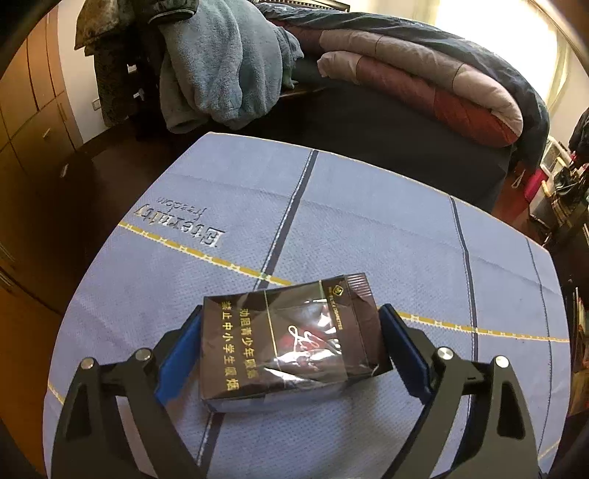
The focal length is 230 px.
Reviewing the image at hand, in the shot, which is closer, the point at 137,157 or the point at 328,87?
the point at 328,87

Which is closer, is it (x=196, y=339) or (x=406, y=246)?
(x=196, y=339)

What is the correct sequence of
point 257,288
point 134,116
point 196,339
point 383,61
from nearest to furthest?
point 196,339 → point 257,288 → point 383,61 → point 134,116

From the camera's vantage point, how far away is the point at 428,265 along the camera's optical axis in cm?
15.9

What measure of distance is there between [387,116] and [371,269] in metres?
0.48

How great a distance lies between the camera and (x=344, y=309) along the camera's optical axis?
0.11m

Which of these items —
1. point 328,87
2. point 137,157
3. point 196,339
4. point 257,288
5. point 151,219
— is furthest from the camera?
point 137,157

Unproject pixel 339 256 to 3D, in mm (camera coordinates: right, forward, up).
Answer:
(31, 157, -8)

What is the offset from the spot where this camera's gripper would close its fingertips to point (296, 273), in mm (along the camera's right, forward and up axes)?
(1, 16, 16)

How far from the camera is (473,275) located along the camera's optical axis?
0.16m

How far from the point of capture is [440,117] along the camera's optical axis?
357 mm

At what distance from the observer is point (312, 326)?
0.10 m

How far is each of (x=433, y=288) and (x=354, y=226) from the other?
8.0 centimetres

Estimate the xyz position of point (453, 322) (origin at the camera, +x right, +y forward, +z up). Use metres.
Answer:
(0.118, 0.132, -0.058)

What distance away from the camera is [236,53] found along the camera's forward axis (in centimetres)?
31.2

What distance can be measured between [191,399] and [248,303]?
0.07 m

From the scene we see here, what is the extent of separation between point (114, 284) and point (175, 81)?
41.2cm

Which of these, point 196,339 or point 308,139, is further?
point 308,139

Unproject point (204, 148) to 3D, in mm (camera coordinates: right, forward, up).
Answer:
(-103, 224, 108)

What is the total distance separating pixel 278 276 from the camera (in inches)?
5.67

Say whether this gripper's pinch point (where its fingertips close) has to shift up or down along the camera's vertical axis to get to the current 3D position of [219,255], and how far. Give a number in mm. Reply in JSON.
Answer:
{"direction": "up", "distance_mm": 28}

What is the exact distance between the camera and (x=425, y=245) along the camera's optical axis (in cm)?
17.1

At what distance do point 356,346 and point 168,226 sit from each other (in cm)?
15.6

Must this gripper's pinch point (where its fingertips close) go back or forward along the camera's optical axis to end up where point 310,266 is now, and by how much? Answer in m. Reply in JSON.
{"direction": "forward", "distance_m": 0.020}

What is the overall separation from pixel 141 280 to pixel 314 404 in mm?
137

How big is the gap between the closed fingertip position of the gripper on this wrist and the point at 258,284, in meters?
0.03

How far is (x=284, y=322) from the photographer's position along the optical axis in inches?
3.97
